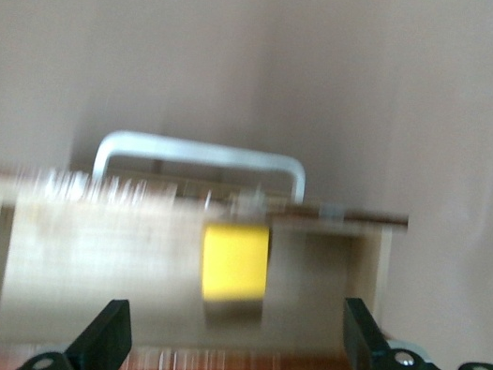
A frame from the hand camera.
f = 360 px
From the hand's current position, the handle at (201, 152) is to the left.
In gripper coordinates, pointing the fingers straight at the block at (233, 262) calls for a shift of 0.4 inches left and 1.0 inches down.
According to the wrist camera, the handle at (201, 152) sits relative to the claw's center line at 2.4 inches up.
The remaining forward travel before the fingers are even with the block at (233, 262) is 5.2 inches.
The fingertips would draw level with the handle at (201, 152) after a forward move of 11.0 inches.
